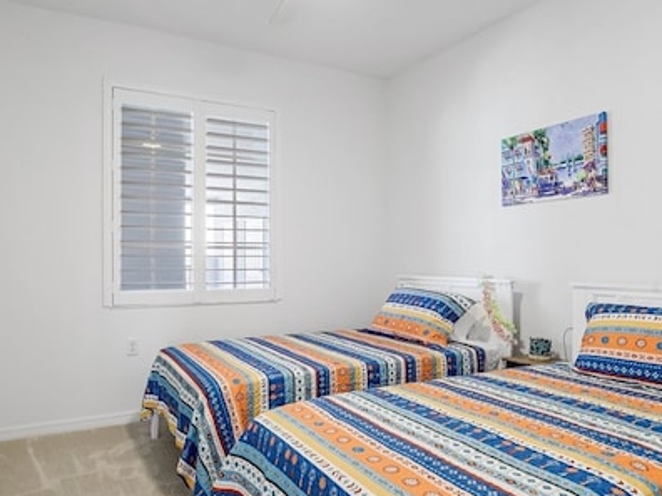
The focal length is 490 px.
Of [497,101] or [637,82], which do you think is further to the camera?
[497,101]

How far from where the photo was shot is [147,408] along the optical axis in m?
2.90

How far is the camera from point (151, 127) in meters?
3.44

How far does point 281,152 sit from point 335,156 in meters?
0.53

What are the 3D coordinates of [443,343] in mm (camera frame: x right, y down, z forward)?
(690, 602, 3188)

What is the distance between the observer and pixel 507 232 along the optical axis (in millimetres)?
3532

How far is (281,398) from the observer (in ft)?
7.61

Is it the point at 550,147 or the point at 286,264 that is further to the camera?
the point at 286,264

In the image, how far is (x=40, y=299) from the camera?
3.01 meters

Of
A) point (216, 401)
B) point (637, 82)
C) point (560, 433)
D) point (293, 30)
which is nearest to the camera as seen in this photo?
point (560, 433)

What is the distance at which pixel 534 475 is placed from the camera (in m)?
1.37

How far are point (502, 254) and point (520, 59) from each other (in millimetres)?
1296

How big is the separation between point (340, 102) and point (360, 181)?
0.70m

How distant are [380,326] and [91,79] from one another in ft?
8.61

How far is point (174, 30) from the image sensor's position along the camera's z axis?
3475 mm

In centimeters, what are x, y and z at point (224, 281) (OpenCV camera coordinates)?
(-83, 26, 371)

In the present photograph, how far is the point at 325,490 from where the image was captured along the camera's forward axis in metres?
1.35

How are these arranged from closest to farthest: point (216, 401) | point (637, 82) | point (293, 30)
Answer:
point (216, 401) → point (637, 82) → point (293, 30)

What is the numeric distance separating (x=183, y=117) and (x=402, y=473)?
3.00m

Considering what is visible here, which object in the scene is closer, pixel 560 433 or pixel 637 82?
pixel 560 433

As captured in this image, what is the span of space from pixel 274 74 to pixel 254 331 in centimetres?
207

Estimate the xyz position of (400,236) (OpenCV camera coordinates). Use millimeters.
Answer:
(584, -98, 4434)

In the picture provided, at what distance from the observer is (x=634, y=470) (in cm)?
143
